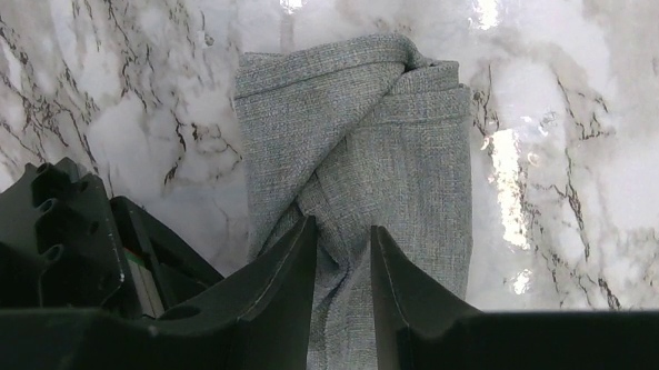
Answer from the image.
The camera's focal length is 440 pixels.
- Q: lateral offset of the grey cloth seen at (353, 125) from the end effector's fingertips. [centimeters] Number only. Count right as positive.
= +0.5
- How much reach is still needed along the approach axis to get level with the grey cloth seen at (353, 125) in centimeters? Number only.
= 2.7
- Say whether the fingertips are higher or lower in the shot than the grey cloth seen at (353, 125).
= lower
